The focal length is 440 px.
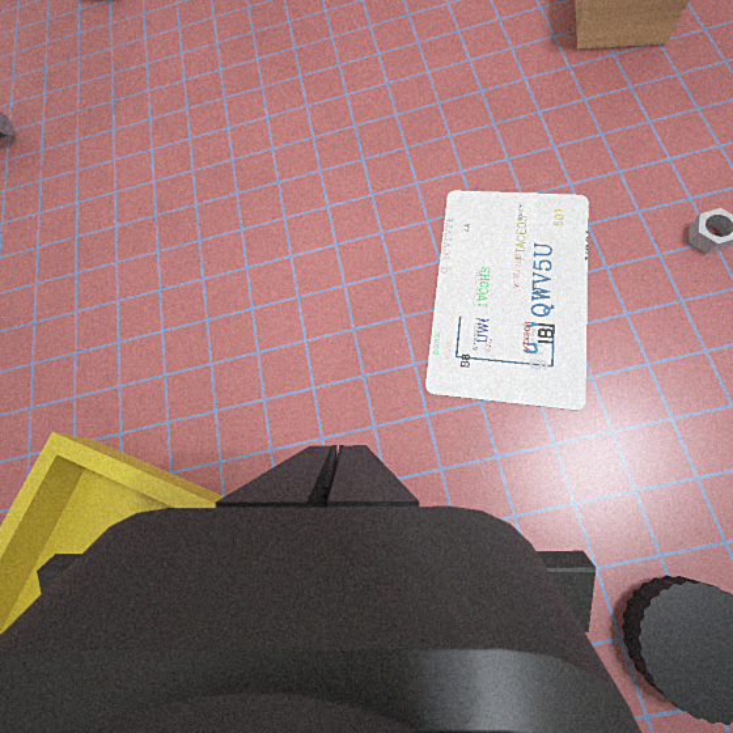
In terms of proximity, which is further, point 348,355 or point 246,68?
point 246,68

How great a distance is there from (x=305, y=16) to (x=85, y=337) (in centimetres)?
19.1

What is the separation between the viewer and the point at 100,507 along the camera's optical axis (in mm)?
158

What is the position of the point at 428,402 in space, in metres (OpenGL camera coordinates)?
(0.022, -0.013, -0.156)

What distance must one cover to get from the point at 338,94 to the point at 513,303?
0.130 metres

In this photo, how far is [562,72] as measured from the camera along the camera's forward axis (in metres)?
0.191

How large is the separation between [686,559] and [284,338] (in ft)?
0.495

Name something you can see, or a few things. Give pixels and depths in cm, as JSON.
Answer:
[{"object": "nut", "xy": [716, 223], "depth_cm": 15.9}, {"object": "card", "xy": [512, 300], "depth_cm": 16.2}, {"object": "cap", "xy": [683, 644], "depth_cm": 11.7}]

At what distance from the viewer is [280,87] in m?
0.211

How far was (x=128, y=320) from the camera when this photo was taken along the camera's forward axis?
0.184 m

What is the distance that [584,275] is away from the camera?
162 mm

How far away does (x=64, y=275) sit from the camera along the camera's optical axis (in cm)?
19.5

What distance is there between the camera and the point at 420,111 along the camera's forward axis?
195 mm

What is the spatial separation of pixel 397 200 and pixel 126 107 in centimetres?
15.2

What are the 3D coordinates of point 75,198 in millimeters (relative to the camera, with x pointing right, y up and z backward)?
(-138, 80, -208)

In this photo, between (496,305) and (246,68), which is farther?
(246,68)

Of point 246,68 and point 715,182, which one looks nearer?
point 715,182

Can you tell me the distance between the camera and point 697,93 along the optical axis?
7.03 inches
